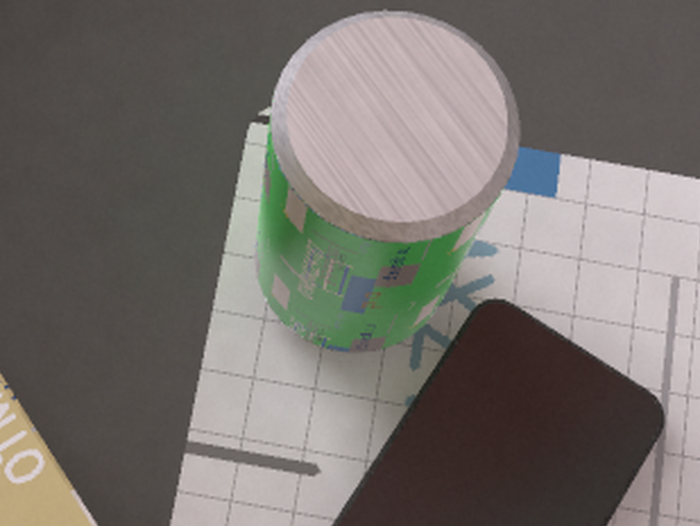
<question>How far away does the spot at pixel (456, 82) sit from the point where this was shot?
(a) 0.594 metres (b) 0.385 metres (c) 0.918 metres</question>
<answer>(b) 0.385 metres</answer>
<question>Can you see whether the spot at pixel (207, 116) or the can near (379, 175) is farther from the camera?
(a) the spot at pixel (207, 116) (b) the can near (379, 175)</question>
<answer>(a) the spot at pixel (207, 116)</answer>
<question>If you measured from the camera, would the spot at pixel (173, 320) or the spot at pixel (395, 46) be closer?
(a) the spot at pixel (395, 46) (b) the spot at pixel (173, 320)</question>
<answer>(a) the spot at pixel (395, 46)</answer>
<question>What depth would a depth sensor at the camera report for the spot at pixel (336, 119)?
(a) 0.264 metres (b) 0.378 metres (c) 0.184 metres</question>
<answer>(b) 0.378 metres</answer>
<question>quick q: the spot at pixel (422, 164) under 0.2 metres from the cam?
(a) No (b) Yes</question>
<answer>(a) No</answer>
